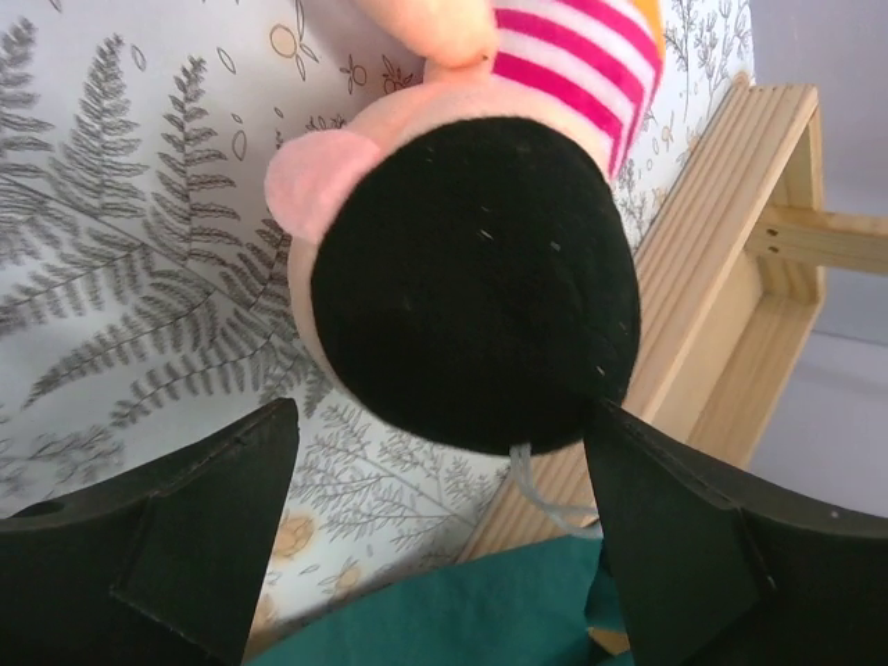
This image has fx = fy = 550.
Quick check: is the doll within 0.09 m of the fingertips on the gripper, as the crow flies? Answer yes or no.

yes

From the gripper, is the striped shirt @ 590,54 toward the left or right edge of the image?

right

Toward the green cloth @ 514,607, how far does the striped shirt @ 590,54 need to go in each camera direction: left/right, up/down, forward/back? Round it.

left 0.01 m, down 0.20 m and forward 0.10 m

